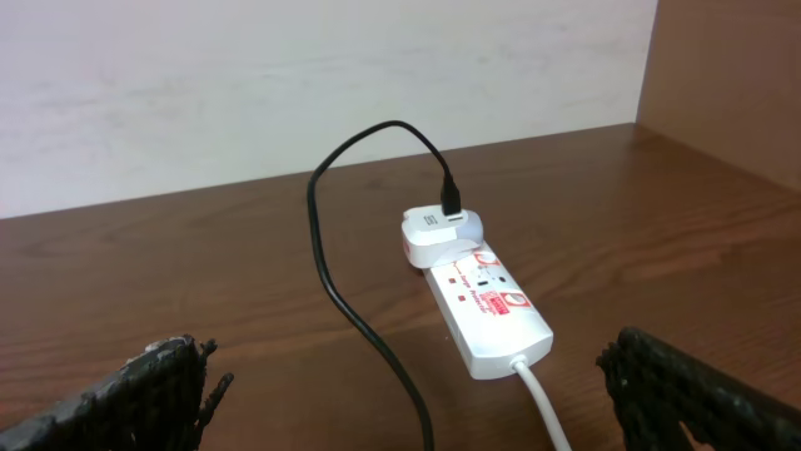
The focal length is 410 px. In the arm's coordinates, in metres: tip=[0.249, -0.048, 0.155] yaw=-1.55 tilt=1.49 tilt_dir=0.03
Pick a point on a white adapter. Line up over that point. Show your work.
White adapter: at (441, 234)
Going straight down, the gripper lands: below the image
Gap right in the image ≈ 0.026 m
Gap up in the image ≈ 0.232 m
Image right, in the arm's axes = (cos(yaw), sin(yaw)) = (cos(-1.55), sin(-1.55)) = (0.021, -1.000)
Image up, in the arm's axes = (-sin(yaw), cos(yaw)) = (1.000, 0.021)
Move = gap right × image right + gap up × image up = 0.026 × (0.021, -1.000) + 0.232 × (1.000, 0.021) = (0.233, -0.021) m
New position = tip + move = (0.249, -0.048) + (0.233, -0.021) = (0.482, -0.069) m
Length of the move = √(0.233² + (-0.021)²) = 0.234 m
Lined up already (within 0.02 m)? 0.234 ≥ 0.02, so no
